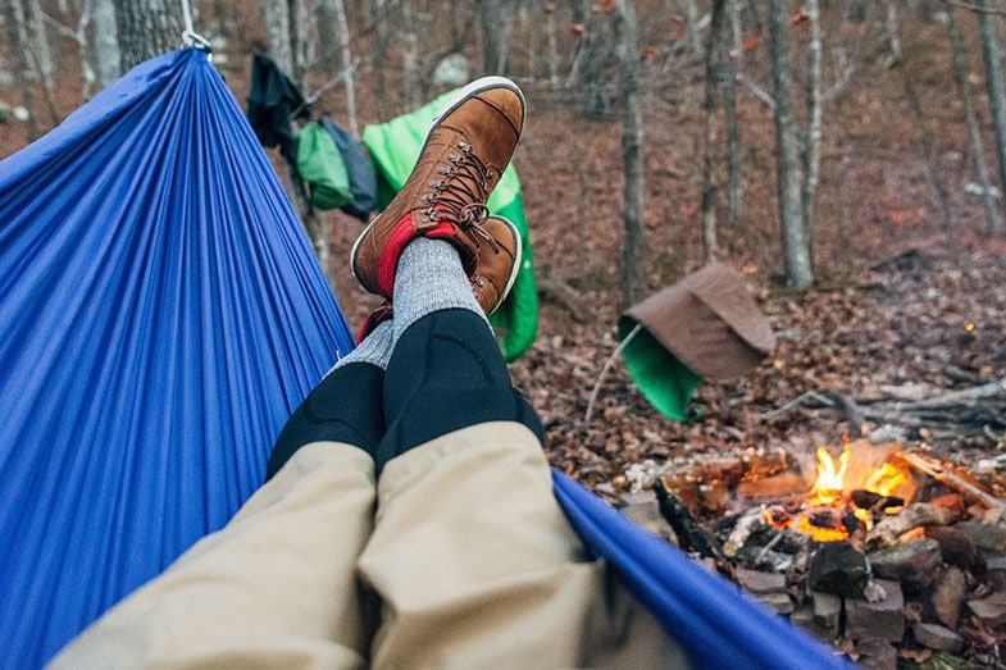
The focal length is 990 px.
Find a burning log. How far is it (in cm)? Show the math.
Position in the image: (950, 479)
Opposite edges: (898, 452), (1005, 506)
Apparent span = √((1005 − 898)² + (506 − 452)²) = 120 px
Real span ≈ 29.0 cm
Distance from the camera = focal length × real span ÷ apparent span = 990 × 29.0 ÷ 120 = 239.2 cm
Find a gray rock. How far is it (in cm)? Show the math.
Position in the image: (909, 561)
Opposite edges: (870, 564), (942, 559)
Apparent span = √((942 − 870)² + (564 − 559)²) = 72 px
Real span ≈ 15.2 cm
Distance from the camera = focal length × real span ÷ apparent span = 990 × 15.2 ÷ 72 = 209.0 cm
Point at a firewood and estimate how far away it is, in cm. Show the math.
Position in the image: (906, 524)
Opposite edges: (864, 541), (950, 510)
Apparent span = √((950 − 864)² + (541 − 510)²) = 91 px
Real span ≈ 20.6 cm
Distance from the camera = focal length × real span ÷ apparent span = 990 × 20.6 ÷ 91 = 224.1 cm
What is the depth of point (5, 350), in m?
1.514
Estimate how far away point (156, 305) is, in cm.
174.4
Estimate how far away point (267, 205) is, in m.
1.946
